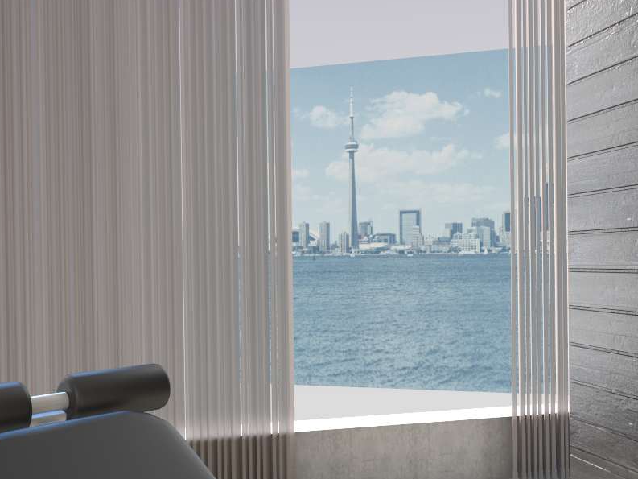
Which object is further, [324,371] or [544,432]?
[324,371]

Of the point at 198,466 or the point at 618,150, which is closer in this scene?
the point at 198,466

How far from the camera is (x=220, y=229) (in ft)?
8.68

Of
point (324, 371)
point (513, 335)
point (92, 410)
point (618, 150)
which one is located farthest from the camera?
point (324, 371)

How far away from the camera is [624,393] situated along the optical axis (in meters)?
2.20

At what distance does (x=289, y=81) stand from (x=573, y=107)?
103cm

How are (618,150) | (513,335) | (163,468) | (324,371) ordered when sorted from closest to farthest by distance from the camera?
(163,468)
(618,150)
(513,335)
(324,371)

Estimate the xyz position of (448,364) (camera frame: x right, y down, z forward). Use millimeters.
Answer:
(5671, 5468, 31273)

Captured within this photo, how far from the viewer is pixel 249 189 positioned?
267 cm

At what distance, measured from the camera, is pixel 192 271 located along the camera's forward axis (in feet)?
8.48

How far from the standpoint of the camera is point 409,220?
3186 centimetres

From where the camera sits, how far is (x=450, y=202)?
31428 mm

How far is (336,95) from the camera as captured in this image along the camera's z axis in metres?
32.8

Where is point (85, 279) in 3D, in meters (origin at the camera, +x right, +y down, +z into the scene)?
(-0.82, 0.14, 2.49)

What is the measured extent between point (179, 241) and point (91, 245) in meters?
0.31

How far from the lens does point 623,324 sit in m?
2.20

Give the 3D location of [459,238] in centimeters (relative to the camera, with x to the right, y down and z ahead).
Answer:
(612, -3, 3128)

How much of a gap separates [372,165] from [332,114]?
3.02m

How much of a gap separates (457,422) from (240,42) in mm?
1735

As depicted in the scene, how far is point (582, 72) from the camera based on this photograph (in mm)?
2404

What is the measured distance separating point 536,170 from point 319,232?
29911mm

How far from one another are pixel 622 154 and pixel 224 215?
1.35 meters

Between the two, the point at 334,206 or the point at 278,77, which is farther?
the point at 334,206
